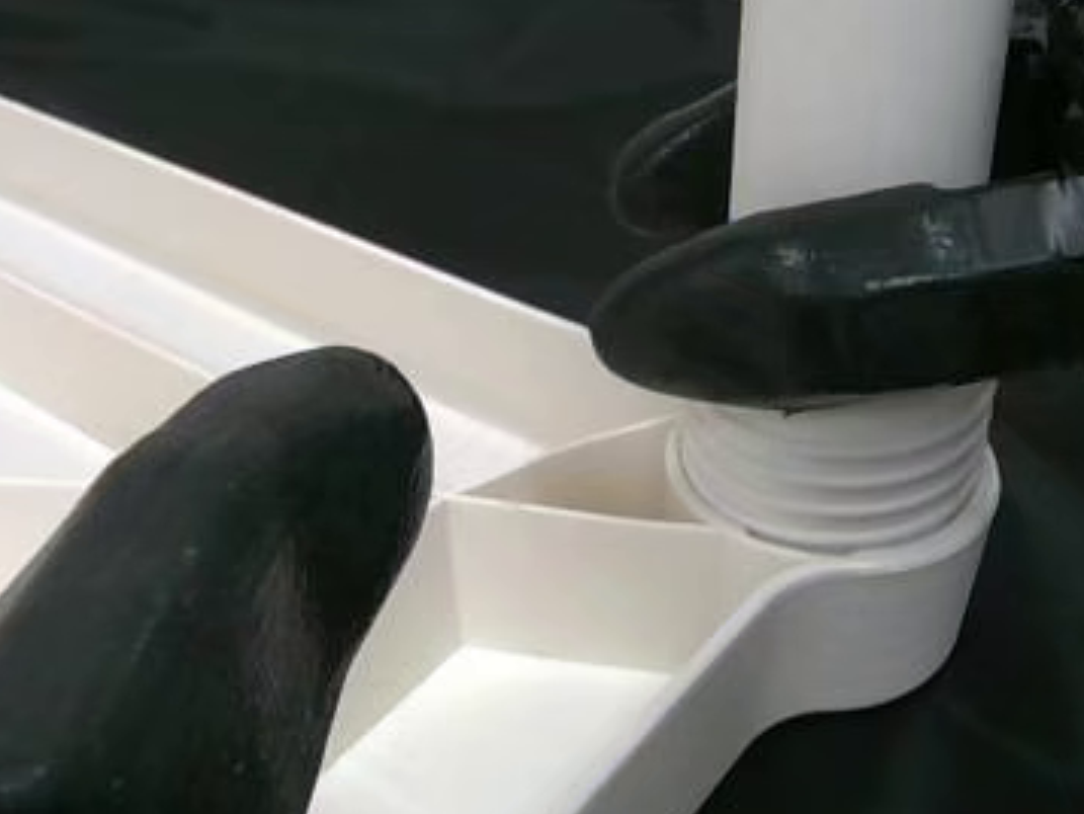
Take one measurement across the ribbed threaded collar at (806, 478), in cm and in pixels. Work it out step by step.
Physical span ≈ 5.0 cm
Opposite edges: (673, 486), (994, 467)
Span in the image = √((994 − 673)² + (486 − 467)²) = 322 px
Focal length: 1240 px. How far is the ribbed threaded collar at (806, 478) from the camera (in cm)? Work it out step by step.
Distance from the camera = focal length × physical span / span in the image = 1240 × 5.0 / 322 = 19.3 cm
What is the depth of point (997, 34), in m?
0.157
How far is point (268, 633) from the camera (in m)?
0.070
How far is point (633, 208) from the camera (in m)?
0.198
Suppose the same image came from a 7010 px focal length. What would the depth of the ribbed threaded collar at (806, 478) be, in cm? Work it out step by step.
Distance from the camera = focal length × physical span / span in the image = 7010 × 5.0 / 322 = 108.9 cm
